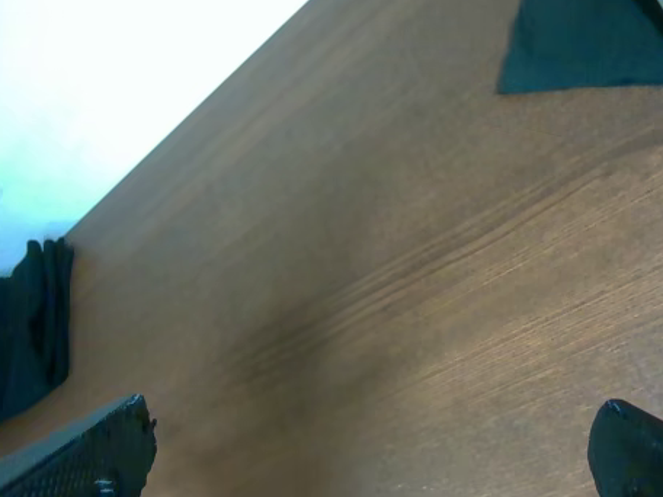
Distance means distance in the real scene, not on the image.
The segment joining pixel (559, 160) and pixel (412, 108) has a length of 15.5 cm.
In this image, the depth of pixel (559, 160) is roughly 33.8 cm.
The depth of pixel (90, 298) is 72.0 cm.
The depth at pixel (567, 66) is 35.4 cm.
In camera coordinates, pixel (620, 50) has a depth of 33.2 cm.
